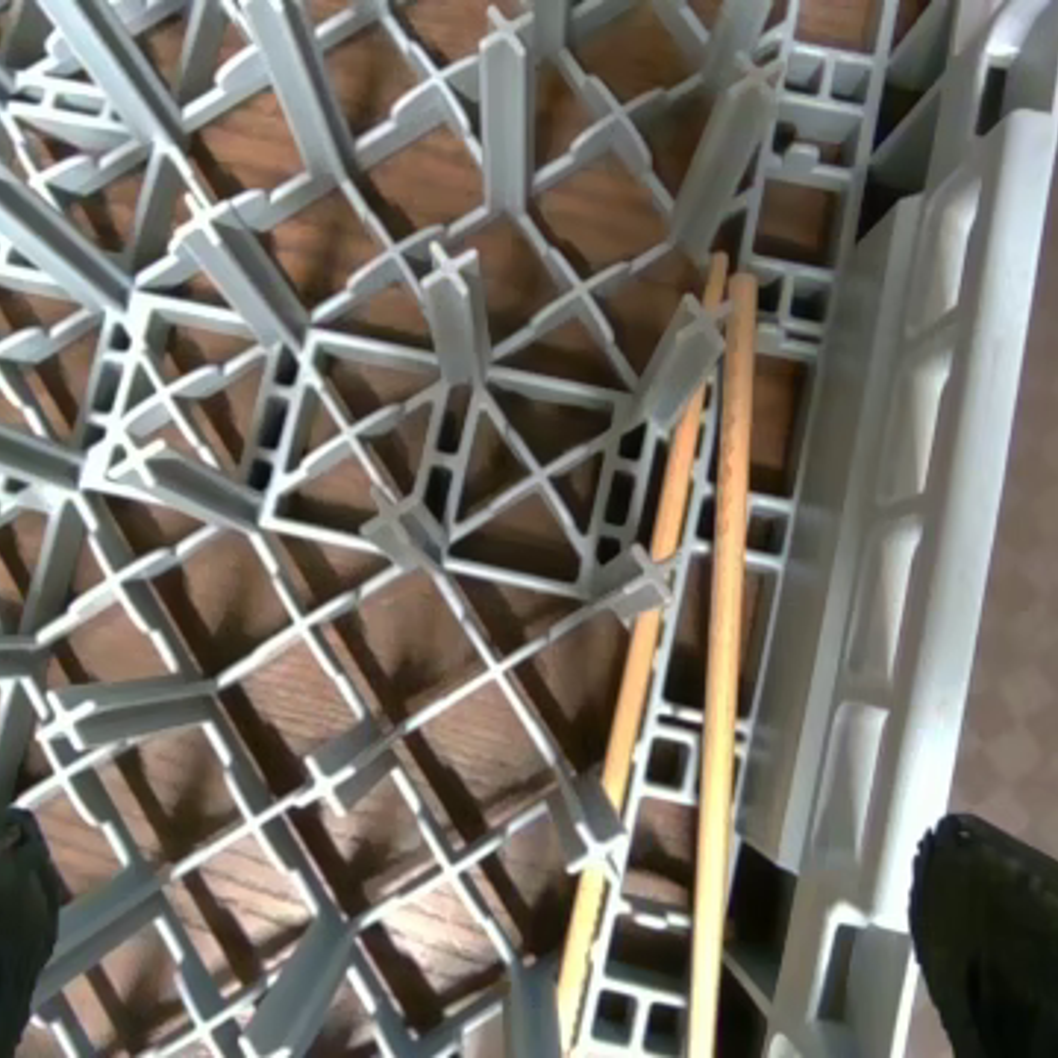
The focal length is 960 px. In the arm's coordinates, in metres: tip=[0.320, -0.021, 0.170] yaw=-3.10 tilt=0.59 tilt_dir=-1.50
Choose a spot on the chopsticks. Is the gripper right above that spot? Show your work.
Chopsticks: at (724, 589)
Going straight down, the gripper lands at: (480, 736)
Error right in the picture ≈ 0.064 m
Error up in the picture ≈ 0.039 m
Picture right, in the arm's axes = (cos(yaw), sin(yaw)) = (cos(-3.10), sin(-3.10)) = (-0.999, -0.042)
Picture up, in the arm's axes = (-sin(yaw), cos(yaw)) = (0.042, -0.999)
Move = error right × picture right + error up × picture up = 0.064 × (-0.999, -0.042) + 0.039 × (0.042, -0.999) = (-0.062, -0.042) m
Goal = tip + move = (0.320, -0.021) + (-0.062, -0.042) = (0.258, -0.063) m
Distance to move = √((-0.062)² + (-0.042)²) = 0.075 m
Lined up (within 0.02 m)? 0.075 ≥ 0.02, so no
